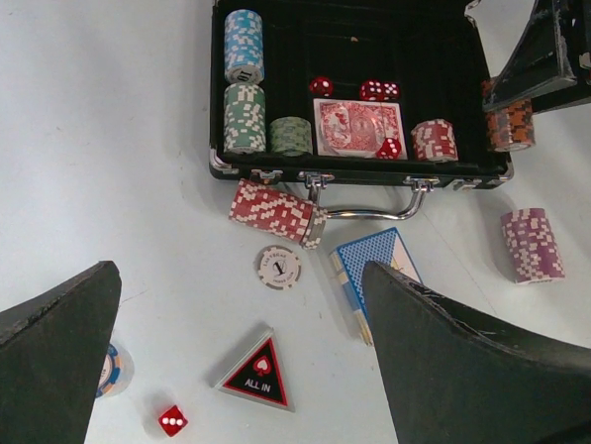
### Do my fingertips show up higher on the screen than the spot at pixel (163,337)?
yes

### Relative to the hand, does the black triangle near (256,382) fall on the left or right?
right

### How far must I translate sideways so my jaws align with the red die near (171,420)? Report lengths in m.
left: 0.053 m

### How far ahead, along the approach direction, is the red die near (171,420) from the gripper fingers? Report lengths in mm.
6 mm

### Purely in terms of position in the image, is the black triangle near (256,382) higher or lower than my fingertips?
lower

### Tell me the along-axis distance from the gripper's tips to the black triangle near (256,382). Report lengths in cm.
3.7 cm

